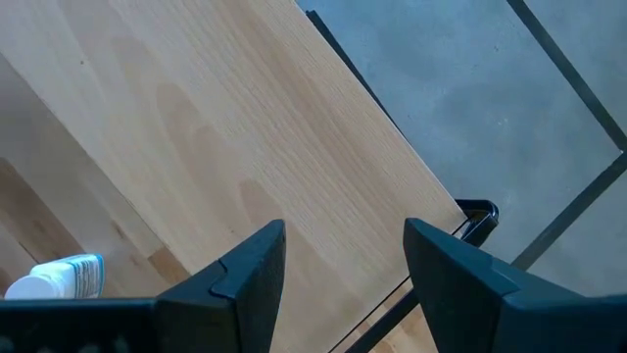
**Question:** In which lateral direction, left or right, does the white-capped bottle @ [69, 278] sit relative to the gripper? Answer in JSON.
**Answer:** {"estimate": "left"}

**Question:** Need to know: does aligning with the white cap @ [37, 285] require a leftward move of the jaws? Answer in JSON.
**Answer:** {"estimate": true}

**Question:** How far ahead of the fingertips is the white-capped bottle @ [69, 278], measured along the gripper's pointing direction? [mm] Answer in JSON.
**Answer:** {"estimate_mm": 144}

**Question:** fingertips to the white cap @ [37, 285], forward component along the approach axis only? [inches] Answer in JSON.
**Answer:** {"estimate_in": 4.9}

